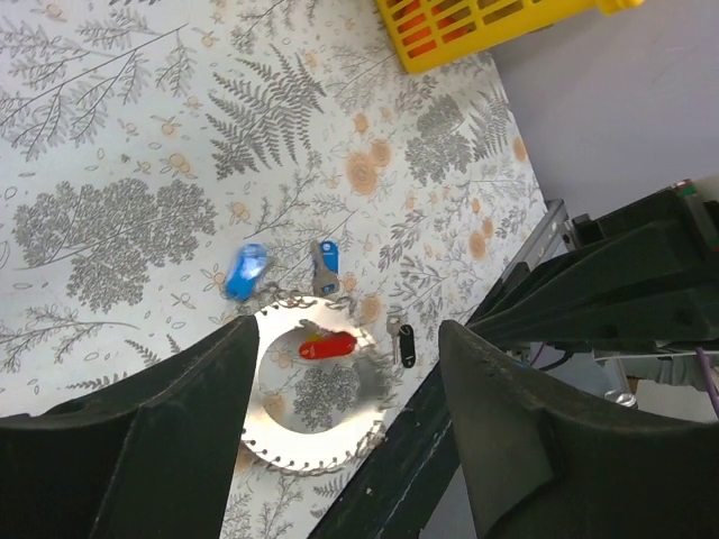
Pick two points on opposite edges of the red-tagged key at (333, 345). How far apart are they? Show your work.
Physical size ~ 4.9 cm
Edges: (299, 352), (355, 341)
Apparent size = sqrt((355 - 299)**2 + (352 - 341)**2) = 57 px
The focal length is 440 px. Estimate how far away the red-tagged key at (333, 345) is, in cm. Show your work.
Distance from the camera = focal length * physical size / apparent size = 440 * 4.9 / 57 = 37.8 cm
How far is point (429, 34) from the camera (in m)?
0.471
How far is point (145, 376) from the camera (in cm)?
9.1
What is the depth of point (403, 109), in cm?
52.2
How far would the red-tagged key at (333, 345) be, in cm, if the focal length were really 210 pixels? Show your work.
Distance from the camera = focal length * physical size / apparent size = 210 * 4.9 / 57 = 18.1 cm
